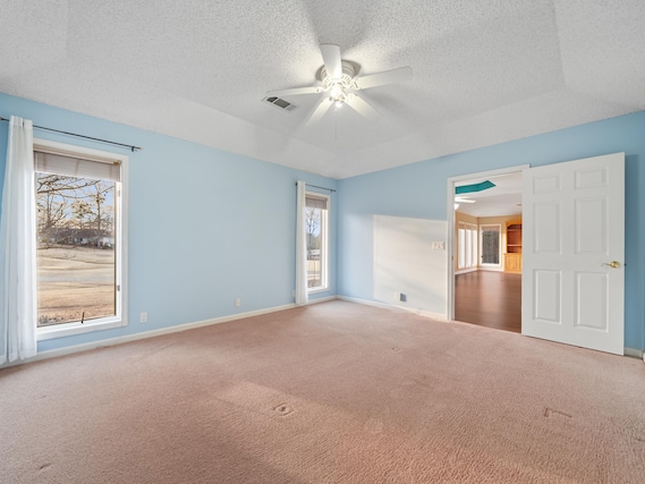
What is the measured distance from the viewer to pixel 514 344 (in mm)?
3395

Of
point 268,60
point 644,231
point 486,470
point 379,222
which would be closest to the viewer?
point 486,470

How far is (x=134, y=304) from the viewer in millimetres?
3286

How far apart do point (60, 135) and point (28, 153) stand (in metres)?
0.39

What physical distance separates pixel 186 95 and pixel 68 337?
2855mm

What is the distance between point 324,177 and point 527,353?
166 inches

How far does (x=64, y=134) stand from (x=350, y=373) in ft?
12.3

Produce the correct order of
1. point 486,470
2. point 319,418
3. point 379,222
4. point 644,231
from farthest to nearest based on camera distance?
point 379,222, point 644,231, point 319,418, point 486,470

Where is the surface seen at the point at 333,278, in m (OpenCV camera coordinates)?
(0.21, 0.76, 5.96)

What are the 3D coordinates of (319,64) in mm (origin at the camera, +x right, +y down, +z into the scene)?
(-41, -1591, 2532)

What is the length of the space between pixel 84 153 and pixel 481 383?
4501mm

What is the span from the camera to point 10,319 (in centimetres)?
243

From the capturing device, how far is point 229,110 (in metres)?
3.41

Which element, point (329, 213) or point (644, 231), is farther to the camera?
point (329, 213)

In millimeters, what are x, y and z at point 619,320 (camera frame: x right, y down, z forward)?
(3082, 815, 3098)

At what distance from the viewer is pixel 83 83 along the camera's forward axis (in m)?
2.60

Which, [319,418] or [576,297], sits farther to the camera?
[576,297]

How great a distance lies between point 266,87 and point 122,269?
2.62 m

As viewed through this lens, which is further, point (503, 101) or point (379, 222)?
point (379, 222)

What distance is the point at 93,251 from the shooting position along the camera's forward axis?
3318mm

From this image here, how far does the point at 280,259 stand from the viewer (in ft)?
16.1

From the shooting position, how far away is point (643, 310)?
9.97ft

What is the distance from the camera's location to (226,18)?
205 cm
